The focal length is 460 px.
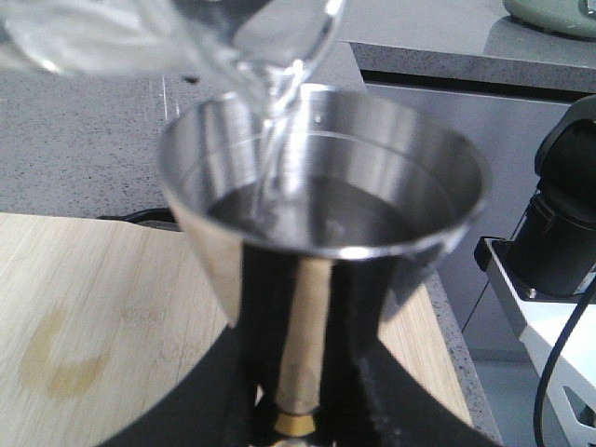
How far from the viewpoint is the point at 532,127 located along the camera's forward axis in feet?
2.60

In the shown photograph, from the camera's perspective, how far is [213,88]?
1.633ft

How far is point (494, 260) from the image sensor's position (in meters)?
0.47

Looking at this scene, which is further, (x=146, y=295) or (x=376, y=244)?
(x=146, y=295)

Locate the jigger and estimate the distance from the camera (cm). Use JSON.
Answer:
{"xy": [326, 206], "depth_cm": 12.8}

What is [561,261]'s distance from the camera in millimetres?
407

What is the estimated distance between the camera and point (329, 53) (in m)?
0.64

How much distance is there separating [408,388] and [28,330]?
20.1 centimetres

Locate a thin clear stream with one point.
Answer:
(275,141)

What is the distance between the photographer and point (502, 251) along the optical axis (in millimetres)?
475

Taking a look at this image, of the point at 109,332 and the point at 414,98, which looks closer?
the point at 109,332

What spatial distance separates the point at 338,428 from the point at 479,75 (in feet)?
2.50

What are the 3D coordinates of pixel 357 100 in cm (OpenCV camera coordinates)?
(1.5, -2.7, 11.7)

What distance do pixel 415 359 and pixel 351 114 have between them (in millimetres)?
151

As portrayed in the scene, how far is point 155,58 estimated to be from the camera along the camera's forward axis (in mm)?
82

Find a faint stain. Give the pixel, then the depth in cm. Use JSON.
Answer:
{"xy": [79, 375], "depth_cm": 19.9}

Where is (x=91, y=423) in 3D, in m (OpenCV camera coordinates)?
(-0.082, 0.086, 0.184)

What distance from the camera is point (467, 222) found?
0.09 meters

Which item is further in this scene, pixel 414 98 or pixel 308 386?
pixel 414 98

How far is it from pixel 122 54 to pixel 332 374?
0.217 feet
